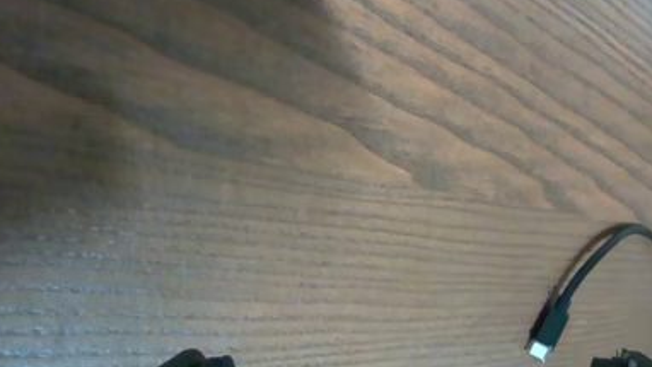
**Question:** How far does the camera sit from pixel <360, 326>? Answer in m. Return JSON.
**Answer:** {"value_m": 0.182}

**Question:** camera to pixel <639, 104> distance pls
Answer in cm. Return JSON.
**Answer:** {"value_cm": 28.5}

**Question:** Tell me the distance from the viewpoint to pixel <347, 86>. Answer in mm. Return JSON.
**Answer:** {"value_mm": 173}

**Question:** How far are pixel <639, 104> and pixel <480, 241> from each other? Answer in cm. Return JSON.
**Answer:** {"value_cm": 14.8}

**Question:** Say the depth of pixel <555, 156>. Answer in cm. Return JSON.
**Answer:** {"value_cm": 24.1}

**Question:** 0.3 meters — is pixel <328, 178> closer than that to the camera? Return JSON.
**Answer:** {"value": true}

